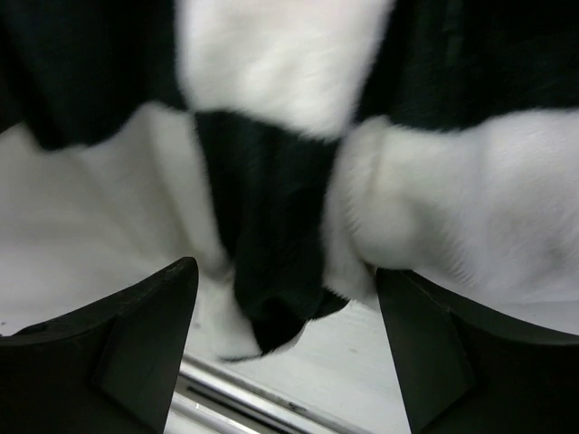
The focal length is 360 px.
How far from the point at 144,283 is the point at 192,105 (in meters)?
0.059

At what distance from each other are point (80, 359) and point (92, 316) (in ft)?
0.063

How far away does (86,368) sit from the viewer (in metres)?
0.070

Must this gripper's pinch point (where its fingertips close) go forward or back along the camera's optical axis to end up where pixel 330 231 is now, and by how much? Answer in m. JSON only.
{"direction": "back", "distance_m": 0.030}

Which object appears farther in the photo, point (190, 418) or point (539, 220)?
point (190, 418)

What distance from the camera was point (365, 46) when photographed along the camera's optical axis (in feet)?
0.311

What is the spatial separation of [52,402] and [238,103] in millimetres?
85

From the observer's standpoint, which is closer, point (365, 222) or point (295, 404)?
point (365, 222)

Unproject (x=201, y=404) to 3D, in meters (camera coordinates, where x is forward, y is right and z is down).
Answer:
(0.305, -0.075, 0.163)

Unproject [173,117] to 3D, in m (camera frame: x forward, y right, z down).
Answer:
(0.125, -0.040, -0.035)

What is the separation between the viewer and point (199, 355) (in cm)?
30.2

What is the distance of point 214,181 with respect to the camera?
4.96 inches

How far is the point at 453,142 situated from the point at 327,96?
37mm

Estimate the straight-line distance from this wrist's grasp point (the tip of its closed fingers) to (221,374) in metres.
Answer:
0.194

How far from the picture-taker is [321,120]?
10.0 cm

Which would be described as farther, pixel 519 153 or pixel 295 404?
pixel 295 404

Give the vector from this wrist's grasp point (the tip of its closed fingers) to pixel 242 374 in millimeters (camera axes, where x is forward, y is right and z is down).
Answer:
(140, -34, 111)

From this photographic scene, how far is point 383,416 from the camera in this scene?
255mm

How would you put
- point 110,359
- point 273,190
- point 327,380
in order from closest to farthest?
point 110,359 → point 273,190 → point 327,380

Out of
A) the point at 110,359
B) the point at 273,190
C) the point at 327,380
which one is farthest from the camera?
the point at 327,380

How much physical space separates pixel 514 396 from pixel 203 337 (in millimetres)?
275

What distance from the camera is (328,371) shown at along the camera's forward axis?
26.6cm

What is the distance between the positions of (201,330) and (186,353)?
0.027 metres

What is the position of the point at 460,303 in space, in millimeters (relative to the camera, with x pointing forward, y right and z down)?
(92, 45, 23)

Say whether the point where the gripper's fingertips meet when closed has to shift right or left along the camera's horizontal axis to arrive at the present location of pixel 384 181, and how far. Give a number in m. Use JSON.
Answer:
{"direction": "right", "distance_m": 0.032}

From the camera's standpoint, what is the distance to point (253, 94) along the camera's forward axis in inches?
4.13

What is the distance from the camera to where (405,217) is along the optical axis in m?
0.108
